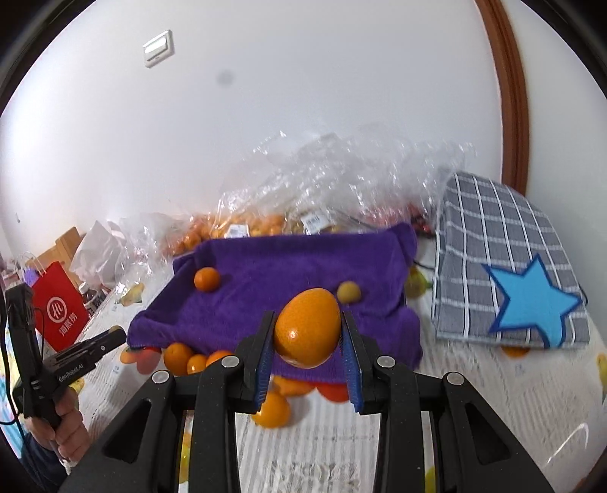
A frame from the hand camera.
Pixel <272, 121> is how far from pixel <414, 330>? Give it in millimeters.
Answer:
roughly 461 mm
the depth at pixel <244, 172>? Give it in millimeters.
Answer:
roughly 449 mm
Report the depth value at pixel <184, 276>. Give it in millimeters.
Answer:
roughly 346 mm
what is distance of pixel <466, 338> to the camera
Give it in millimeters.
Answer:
roughly 184 mm
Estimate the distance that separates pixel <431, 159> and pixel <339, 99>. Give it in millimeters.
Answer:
roughly 237 mm
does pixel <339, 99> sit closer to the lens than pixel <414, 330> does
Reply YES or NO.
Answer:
NO
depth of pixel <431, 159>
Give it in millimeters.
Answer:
roughly 289 mm
